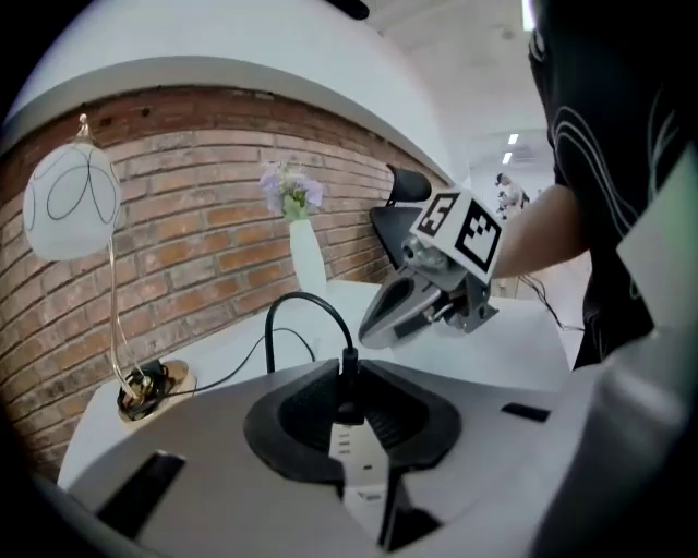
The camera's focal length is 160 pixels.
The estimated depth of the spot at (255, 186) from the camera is 40 centimeters.
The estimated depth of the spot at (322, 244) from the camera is 59 centimeters.
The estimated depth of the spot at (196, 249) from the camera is 31 centimeters.
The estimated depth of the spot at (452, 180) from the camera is 186 centimeters.
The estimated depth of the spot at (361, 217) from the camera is 73 centimeters.
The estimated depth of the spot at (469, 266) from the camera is 12 centimeters.
